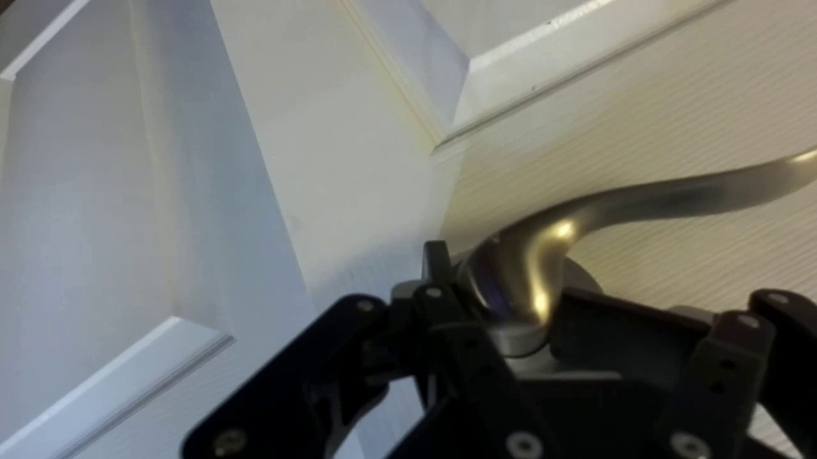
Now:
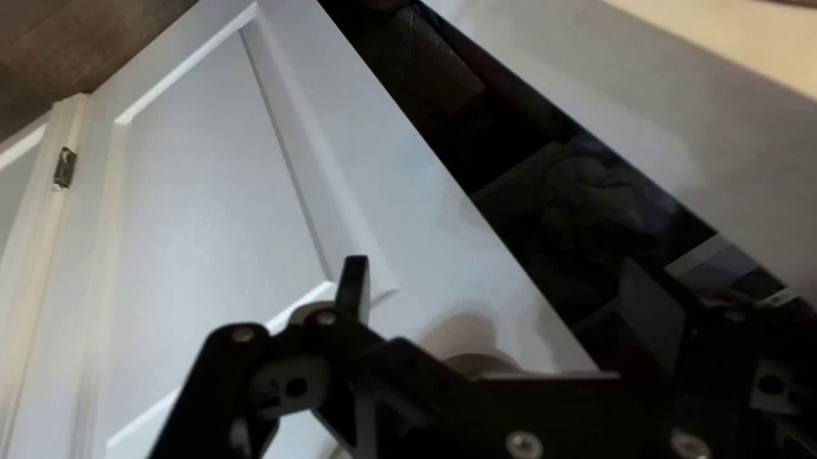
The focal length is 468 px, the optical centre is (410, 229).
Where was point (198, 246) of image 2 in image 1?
[54, 258]
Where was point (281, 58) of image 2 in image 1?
[161, 19]
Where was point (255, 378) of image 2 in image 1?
on the gripper
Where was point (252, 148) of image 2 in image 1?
[119, 137]
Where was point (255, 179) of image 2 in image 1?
[117, 180]
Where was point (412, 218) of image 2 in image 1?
[256, 255]
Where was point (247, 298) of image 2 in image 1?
[90, 332]
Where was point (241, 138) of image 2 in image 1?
[111, 123]
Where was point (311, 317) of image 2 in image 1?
on the gripper
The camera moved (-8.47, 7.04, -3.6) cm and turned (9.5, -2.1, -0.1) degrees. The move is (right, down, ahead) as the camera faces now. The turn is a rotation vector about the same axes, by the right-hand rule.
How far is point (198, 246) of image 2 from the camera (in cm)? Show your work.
Same point in image 1: (54, 258)
Lens distortion: small
With the camera's turn undone = (54, 258) rotated by (-9.5, 2.1, 0.1) degrees = (72, 335)
Parallax in x = 72 − 198 = -126 px
Pixels from centre = 72 − 410 = -338 px
Depth = (focal length × move right − pixels from centre × move ahead) ÷ parallax = (468 × (-8.47) − (-338) × (-3.6)) ÷ (-126) = (-3963.96 − 1216.8) ÷ (-126) = -5180.76 ÷ (-126) = 41.1 cm
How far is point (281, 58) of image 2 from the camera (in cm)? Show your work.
Same point in image 1: (161, 19)
Lens distortion: small
With the camera's turn undone = (161, 19) rotated by (-9.5, 2.1, 0.1) degrees = (196, 109)
Parallax in x = 196 − 281 = -85 px
Pixels from centre = 196 − 410 = -214 px
Depth = (focal length × move right − pixels from centre × move ahead) ÷ parallax = (468 × (-8.47) − (-214) × (-3.6)) ÷ (-85) = (-3963.96 − 770.4) ÷ (-85) = -4734.36 ÷ (-85) = 55.7 cm
